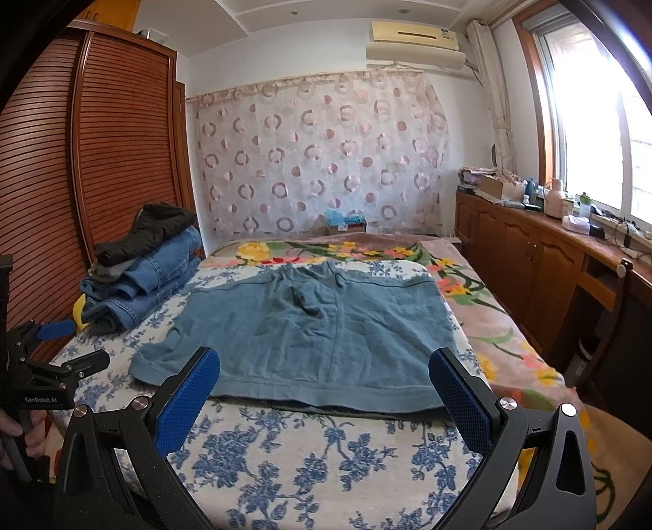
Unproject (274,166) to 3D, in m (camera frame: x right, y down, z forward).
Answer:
(-0.445, -0.985, 2.047)

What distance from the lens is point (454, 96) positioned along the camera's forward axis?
1610 millimetres

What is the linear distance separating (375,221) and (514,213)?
1.229 m

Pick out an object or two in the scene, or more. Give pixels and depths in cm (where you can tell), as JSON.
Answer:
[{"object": "bright window", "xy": [602, 122]}, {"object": "circle-patterned curtain", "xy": [318, 162], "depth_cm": 201.8}, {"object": "slatted wooden wardrobe", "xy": [102, 162]}, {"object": "air conditioner", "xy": [414, 39]}]

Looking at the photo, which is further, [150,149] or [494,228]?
[494,228]

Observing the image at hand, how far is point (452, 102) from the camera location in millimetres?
1642

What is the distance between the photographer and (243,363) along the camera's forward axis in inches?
10.63

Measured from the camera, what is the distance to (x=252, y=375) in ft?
0.838

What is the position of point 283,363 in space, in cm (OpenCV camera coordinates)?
(-4.6, 9.7, 27.4)

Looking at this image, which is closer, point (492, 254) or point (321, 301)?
point (321, 301)

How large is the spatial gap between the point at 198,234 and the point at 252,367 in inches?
15.50

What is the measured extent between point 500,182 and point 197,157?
2596 mm

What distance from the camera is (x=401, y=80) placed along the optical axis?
1613mm

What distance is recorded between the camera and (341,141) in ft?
6.309

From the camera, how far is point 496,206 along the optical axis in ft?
4.544

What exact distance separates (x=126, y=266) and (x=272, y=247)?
1.139m

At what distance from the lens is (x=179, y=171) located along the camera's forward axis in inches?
48.47

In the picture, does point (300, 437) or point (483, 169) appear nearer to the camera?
point (300, 437)
